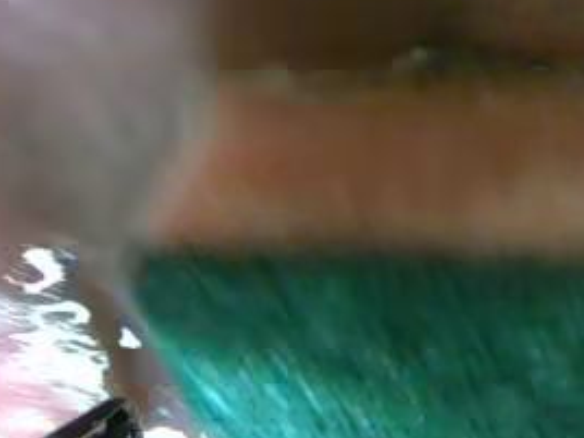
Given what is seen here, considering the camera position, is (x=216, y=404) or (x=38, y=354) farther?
(x=38, y=354)

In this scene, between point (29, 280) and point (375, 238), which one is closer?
point (375, 238)

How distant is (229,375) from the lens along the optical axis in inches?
2.73

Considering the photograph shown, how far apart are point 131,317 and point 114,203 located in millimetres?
17

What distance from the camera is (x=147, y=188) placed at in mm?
79

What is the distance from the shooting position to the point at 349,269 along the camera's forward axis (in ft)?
0.197

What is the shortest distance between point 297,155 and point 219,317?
1.6 centimetres

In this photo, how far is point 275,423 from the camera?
72 mm

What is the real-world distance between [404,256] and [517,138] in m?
0.015

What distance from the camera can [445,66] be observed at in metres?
0.065

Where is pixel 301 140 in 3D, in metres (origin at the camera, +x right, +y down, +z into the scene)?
(0.001, -0.007, 0.065)

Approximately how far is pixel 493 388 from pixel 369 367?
1.2cm

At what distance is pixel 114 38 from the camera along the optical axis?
68 mm

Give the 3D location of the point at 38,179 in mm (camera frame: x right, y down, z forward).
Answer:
(-26, -4, 80)

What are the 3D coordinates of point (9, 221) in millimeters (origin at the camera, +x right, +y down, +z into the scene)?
(-30, 0, 84)

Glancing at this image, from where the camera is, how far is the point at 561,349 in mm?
60

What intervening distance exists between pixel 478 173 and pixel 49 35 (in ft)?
0.135

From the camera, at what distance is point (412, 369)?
0.064 m

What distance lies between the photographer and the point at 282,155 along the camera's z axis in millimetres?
64

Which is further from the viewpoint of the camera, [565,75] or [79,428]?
[79,428]

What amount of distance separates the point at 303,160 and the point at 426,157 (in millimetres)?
11
